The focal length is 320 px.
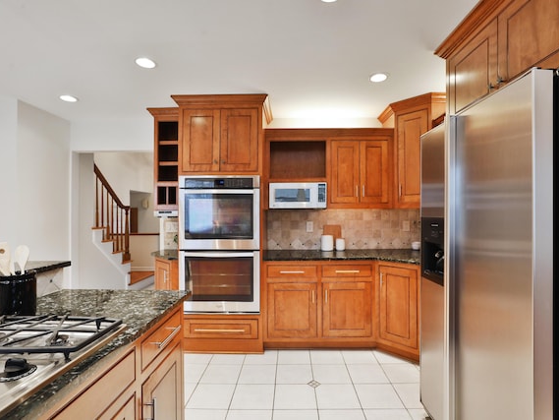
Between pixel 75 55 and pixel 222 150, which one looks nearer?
pixel 75 55

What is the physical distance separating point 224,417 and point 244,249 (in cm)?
137

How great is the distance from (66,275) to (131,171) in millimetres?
4539

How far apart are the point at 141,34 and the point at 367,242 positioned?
9.68 ft

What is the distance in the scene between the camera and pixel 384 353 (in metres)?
3.05

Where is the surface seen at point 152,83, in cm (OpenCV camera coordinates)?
(-109, -109, 281)

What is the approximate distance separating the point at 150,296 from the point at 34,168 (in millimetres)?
2815

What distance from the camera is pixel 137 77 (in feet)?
8.82

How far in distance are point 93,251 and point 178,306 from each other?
3.62 meters

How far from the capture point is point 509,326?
1.18 metres

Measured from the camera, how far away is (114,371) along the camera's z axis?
103 cm

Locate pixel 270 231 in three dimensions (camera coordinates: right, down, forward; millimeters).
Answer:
(-99, 254, 3789)

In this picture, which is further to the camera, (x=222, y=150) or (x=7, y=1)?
(x=222, y=150)

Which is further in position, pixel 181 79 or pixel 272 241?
pixel 272 241

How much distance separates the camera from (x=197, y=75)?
8.62 ft

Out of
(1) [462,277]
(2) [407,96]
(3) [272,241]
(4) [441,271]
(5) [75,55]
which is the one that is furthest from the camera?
(3) [272,241]

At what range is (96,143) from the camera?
3958mm

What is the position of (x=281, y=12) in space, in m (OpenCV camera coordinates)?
(0.01, -1.10, 1.79)

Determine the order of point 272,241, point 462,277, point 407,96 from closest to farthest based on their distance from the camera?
point 462,277, point 407,96, point 272,241

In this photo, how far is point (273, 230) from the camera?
12.4 feet

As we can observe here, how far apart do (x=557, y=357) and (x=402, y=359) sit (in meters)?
2.06

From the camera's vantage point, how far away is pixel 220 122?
3.11 metres

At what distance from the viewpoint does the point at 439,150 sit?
177 centimetres
